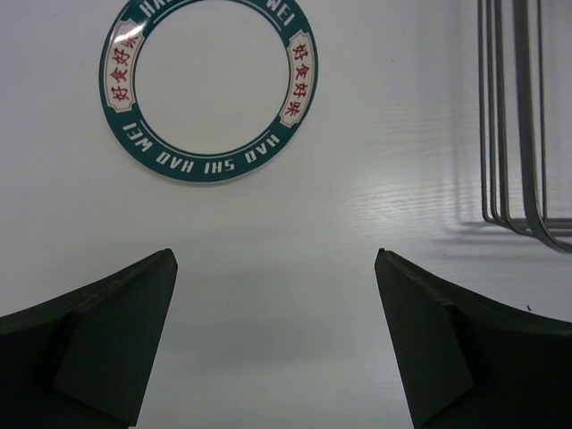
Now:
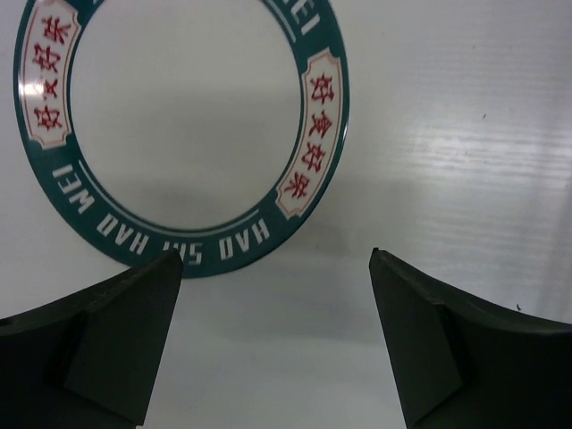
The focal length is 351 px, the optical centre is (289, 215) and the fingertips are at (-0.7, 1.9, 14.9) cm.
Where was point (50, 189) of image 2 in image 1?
[121, 137]
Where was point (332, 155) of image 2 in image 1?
[311, 85]
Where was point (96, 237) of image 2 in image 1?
[155, 165]
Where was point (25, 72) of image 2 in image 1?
[107, 65]
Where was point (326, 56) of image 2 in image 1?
[300, 34]
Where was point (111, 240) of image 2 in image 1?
[167, 166]
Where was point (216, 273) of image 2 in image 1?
[246, 171]
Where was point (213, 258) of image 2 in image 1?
[241, 164]
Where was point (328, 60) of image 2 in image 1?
[302, 35]
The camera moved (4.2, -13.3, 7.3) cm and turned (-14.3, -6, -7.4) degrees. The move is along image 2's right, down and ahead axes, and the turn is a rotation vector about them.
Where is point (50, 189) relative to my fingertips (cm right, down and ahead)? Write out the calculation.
Match in image 1: (121, 137)
Lens distortion: small
Without the rotation = (121, 137) rotated by (14.3, 6, 7.4) degrees = (168, 23)
Disparity in y = 23 - 189 = -166 px
Pixels from centre = 23 - 215 = -192 px
Depth = (focal length * move down - pixels from centre * move ahead) / disparity = (351 * (-13.3) - (-192) * 7.3) / (-166) = (-4668.3 - (-1401.6)) / (-166) = -3266.7 / (-166) = 19.7 cm
Right of the camera ≈ -13.6 cm
Down from the camera ≈ -1.5 cm
Offset = (right, down, depth) - fingertips = (-13.6, -1.5, 19.7) - (-0.7, 1.9, 14.9) = (-12.9, -3.4, 4.8) cm
Would the fingertips close on that exact spot? no
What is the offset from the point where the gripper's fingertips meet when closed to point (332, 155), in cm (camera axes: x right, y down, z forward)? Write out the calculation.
Match in image 1: (311, 85)
Lens distortion: small
Without the rotation = (311, 85) rotated by (14.3, 6, 7.4) degrees = (380, -23)
Disparity in y = -23 - 155 = -178 px
Pixels from centre = -23 - 215 = -238 px
Depth = (focal length * move down - pixels from centre * move ahead) / disparity = (351 * (-13.3) - (-238) * 7.3) / (-178) = (-4668.3 - (-1737.4)) / (-178) = -2930.9 / (-178) = 16.5 cm
Right of the camera = (x - centre x) * depth / focal length = (332 - 289) * 16.5 / 351 = 2.0 cm
Down from the camera = (y - centre y) * depth / focal length = (155 - 215) * 16.5 / 351 = -2.8 cm
Offset = (right, down, depth) - fingertips = (2.0, -2.8, 16.5) - (-0.7, 1.9, 14.9) = (2.7, -4.7, 1.6) cm
Would the fingertips close on that exact spot? no
